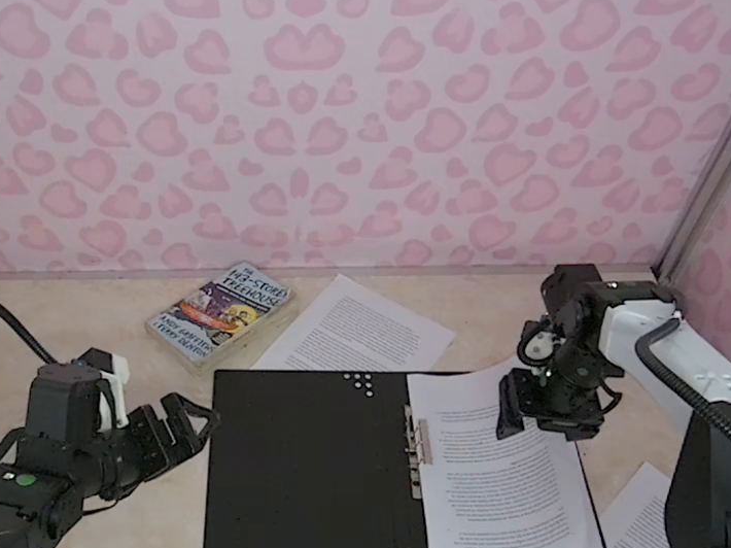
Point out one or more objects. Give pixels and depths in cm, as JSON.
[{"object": "colourful paperback book", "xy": [224, 308], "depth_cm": 115.9}]
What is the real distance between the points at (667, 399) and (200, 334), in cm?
65.0
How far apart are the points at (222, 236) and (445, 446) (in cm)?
47.2
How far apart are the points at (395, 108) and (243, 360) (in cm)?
40.9
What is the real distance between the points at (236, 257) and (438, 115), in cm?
38.0
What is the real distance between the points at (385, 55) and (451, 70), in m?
0.091
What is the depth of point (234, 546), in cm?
93.5
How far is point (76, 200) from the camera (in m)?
1.159
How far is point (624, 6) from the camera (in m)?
0.947
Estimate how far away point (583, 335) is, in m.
0.769
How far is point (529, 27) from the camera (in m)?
0.973
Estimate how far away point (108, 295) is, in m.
1.214
